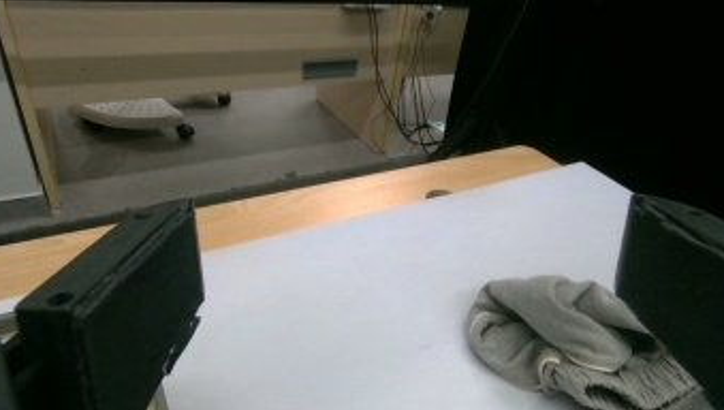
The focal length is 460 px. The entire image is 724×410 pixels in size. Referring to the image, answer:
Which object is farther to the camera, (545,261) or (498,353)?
(545,261)

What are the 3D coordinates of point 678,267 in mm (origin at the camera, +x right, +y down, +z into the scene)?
(53, 11, 79)

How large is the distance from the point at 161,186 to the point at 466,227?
127.1cm

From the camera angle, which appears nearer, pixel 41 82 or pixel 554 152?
pixel 41 82

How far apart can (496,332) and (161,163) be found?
1513 millimetres

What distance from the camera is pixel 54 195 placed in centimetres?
131.5

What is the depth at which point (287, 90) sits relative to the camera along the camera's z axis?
230.6cm

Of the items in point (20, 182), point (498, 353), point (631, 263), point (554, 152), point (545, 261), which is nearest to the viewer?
point (631, 263)

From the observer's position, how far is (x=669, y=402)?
0.30 metres

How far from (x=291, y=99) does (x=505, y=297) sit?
1999 millimetres

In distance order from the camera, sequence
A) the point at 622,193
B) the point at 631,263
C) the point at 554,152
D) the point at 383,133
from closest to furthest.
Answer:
the point at 631,263
the point at 622,193
the point at 554,152
the point at 383,133

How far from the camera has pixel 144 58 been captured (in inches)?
50.03

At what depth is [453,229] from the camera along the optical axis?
20.01 inches

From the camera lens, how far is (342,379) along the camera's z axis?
339mm

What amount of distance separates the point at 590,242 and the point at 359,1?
0.87 m

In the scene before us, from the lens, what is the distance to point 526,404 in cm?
34.4

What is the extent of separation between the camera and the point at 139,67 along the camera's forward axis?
4.206ft

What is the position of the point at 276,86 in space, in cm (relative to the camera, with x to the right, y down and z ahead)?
(-28.8, -40.1, 154.3)

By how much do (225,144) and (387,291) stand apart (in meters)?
1.52

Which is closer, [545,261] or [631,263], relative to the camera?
[631,263]

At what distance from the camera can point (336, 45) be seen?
1549 mm

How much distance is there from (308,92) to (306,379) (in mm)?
2122

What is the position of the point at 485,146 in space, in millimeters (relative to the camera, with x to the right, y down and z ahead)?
(453, -216, 1689)
